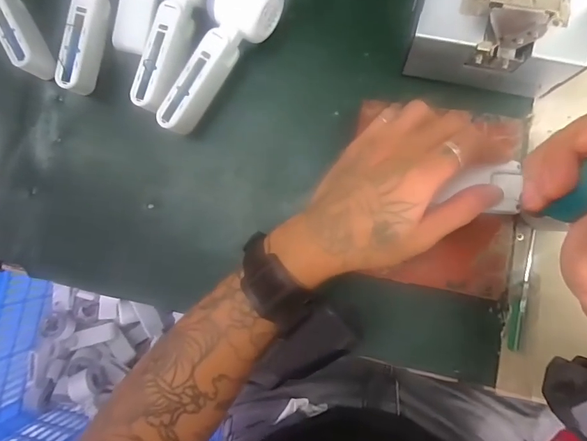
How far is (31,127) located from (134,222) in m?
0.150

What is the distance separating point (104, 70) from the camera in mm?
397

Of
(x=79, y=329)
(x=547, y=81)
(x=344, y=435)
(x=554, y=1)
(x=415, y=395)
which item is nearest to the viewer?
(x=554, y=1)

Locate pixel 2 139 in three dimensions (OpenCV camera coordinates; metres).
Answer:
(-0.305, -0.087, 0.402)

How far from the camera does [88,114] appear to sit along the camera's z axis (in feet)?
1.284

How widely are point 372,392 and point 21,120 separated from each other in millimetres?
491

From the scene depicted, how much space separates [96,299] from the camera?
86.9cm

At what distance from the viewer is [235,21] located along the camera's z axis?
1.114 feet

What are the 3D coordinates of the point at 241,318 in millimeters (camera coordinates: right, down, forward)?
(-37, 68, 290)

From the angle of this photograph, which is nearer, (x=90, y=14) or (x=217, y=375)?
(x=217, y=375)

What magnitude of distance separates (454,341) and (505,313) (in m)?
0.049

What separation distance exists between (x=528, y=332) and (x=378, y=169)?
0.201 metres

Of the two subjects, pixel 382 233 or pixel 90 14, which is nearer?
pixel 382 233

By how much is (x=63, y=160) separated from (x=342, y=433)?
403mm

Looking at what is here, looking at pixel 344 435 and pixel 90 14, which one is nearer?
pixel 90 14

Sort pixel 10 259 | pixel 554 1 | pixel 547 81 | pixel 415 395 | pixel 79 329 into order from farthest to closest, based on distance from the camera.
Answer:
pixel 79 329, pixel 415 395, pixel 10 259, pixel 547 81, pixel 554 1

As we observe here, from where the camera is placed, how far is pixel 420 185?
254mm

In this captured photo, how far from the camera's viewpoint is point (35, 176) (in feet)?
1.298

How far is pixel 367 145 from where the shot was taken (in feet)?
0.949

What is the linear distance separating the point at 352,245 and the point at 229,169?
15.6 centimetres

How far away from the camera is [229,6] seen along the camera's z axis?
33.4 centimetres

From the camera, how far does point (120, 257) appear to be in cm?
39.6

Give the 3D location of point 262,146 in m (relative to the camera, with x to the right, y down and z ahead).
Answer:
(-0.030, -0.073, 0.373)
